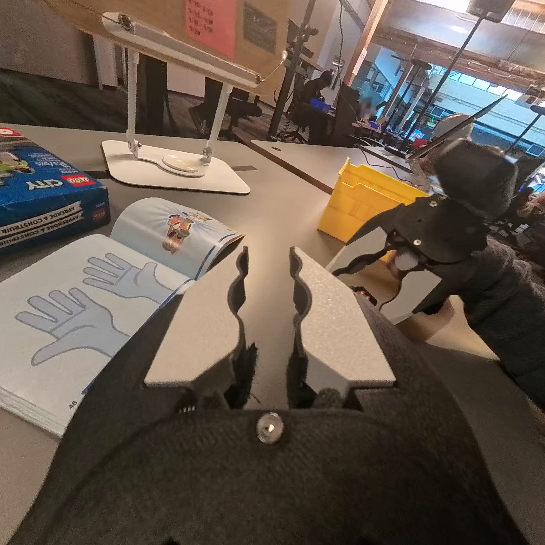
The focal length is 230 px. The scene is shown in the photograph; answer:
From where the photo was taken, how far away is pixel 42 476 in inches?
4.33

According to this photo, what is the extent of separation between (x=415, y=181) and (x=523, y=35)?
562.8cm

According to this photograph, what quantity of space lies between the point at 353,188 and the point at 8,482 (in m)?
0.42

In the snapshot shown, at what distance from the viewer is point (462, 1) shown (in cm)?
374.8

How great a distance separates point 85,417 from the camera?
0.06 m

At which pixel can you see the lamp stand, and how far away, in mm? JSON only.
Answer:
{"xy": [176, 165], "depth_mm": 400}

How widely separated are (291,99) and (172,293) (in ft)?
16.05

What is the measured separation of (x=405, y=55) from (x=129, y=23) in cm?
705.8

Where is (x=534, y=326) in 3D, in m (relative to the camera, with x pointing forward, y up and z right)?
(0.242, -0.058, 0.278)

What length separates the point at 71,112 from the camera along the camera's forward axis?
214.5 cm

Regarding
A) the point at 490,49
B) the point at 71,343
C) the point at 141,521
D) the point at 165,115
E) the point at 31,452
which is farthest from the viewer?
the point at 490,49

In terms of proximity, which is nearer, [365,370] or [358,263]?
[365,370]

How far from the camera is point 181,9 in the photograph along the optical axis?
0.28 meters

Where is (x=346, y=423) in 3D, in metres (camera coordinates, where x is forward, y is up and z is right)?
(0.051, -0.034, 0.016)

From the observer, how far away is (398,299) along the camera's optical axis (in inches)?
8.67

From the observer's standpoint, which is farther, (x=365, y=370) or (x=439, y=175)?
(x=439, y=175)

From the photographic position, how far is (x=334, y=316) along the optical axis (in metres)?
0.08

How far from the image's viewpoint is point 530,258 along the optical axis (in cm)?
353.9

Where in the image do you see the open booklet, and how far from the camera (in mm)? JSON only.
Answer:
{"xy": [88, 295], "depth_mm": 170}
